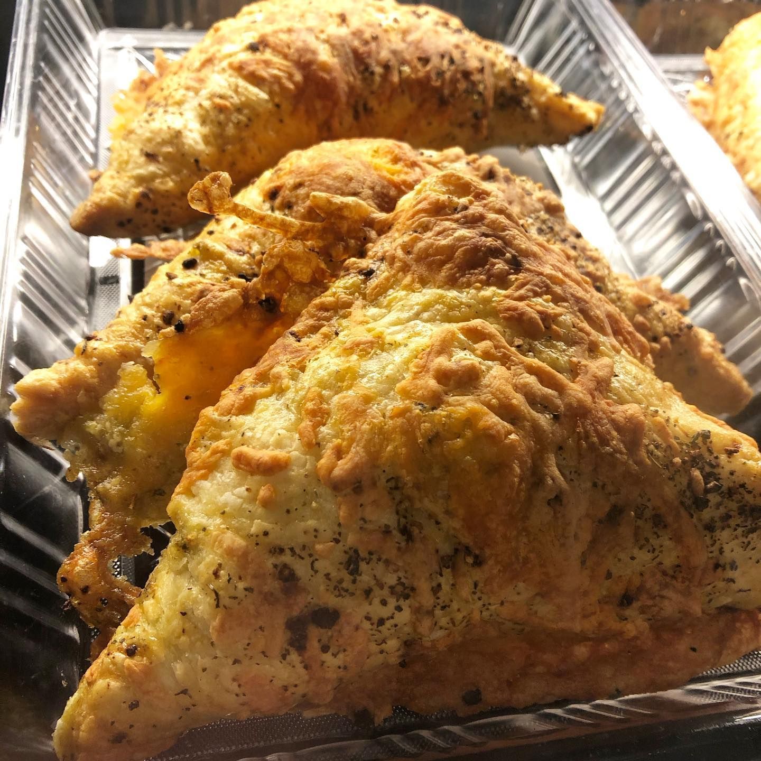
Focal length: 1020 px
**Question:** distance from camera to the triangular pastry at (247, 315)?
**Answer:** 21.7 cm

